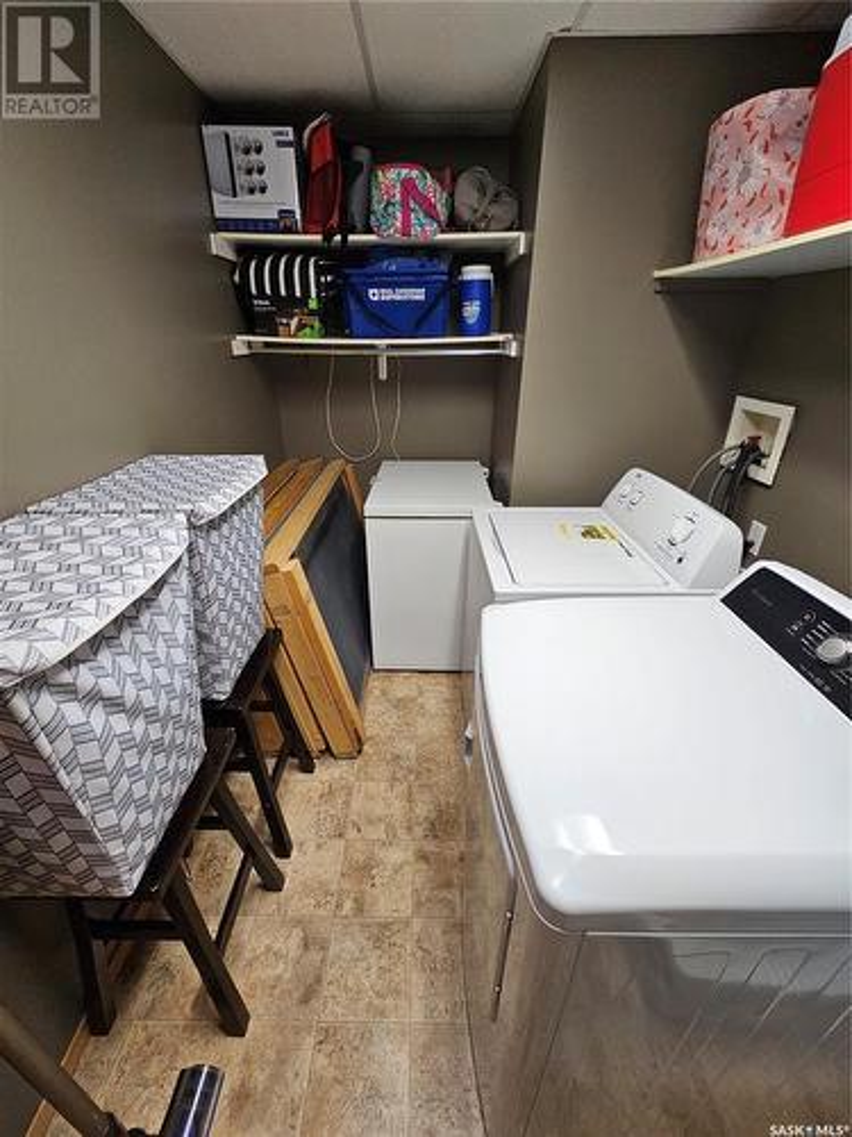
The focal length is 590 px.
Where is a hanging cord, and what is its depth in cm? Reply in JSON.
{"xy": [330, 421], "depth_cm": 236.2}
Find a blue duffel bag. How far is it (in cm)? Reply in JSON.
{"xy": [398, 299], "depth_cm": 188.4}
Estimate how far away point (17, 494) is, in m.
1.096
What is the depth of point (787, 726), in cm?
84.1
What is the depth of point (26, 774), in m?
0.767
